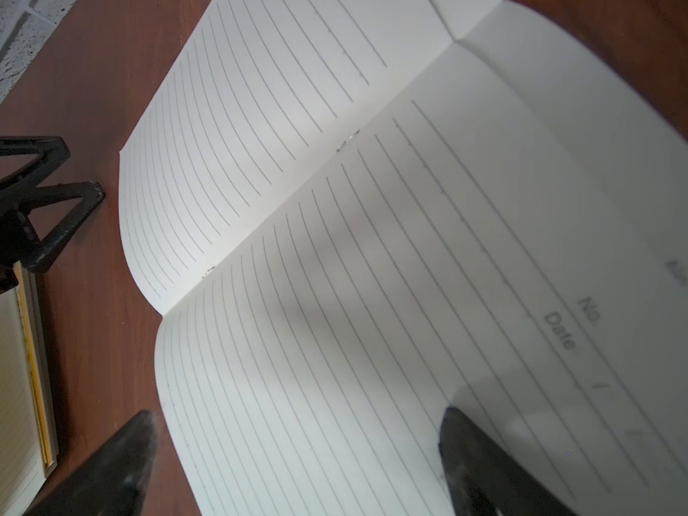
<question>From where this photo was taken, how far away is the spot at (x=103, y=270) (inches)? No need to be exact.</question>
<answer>9</answer>
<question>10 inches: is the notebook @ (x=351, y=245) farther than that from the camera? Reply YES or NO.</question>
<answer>NO.</answer>
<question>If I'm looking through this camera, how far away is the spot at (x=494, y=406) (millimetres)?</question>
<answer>103</answer>
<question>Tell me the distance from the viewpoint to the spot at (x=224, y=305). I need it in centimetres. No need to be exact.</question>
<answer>15</answer>
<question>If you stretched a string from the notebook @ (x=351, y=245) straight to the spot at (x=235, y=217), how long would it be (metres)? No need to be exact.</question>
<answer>0.07</answer>
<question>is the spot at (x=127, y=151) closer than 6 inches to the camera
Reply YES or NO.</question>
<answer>NO.</answer>
